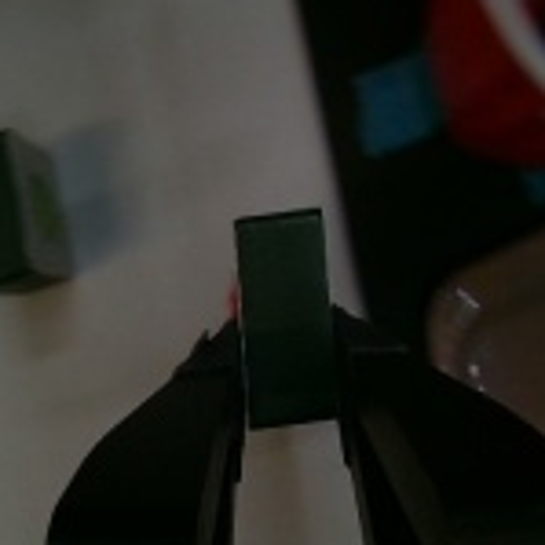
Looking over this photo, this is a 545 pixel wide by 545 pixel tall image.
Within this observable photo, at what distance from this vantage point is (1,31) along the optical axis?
24.6 centimetres

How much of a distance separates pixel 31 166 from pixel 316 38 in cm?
12.3

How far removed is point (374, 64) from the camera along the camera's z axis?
0.242 metres

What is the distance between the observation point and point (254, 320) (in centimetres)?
13.2

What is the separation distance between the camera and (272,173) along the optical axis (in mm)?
241

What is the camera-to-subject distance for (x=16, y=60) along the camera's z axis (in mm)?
245

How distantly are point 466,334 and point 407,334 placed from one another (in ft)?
0.077

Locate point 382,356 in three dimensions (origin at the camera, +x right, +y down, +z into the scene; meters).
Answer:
(0.021, 0.012, 0.113)

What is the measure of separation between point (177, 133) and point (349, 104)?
2.88 inches

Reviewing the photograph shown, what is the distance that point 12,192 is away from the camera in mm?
203

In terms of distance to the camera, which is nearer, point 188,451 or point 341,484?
point 188,451

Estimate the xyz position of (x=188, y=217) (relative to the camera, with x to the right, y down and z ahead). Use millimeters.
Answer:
(-36, -17, 241)

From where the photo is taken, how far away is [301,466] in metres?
0.236

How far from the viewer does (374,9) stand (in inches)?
9.58

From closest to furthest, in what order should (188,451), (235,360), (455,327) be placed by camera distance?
1. (188,451)
2. (235,360)
3. (455,327)

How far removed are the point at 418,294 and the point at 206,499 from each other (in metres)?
0.170

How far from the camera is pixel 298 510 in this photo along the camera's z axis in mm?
235

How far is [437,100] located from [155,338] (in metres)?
0.139

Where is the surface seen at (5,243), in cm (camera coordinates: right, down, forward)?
(-9.6, -0.8, 20.2)

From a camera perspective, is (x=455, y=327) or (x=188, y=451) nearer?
(x=188, y=451)

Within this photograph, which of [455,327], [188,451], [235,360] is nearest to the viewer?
[188,451]

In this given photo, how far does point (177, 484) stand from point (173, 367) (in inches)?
6.42

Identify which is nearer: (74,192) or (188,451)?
(188,451)
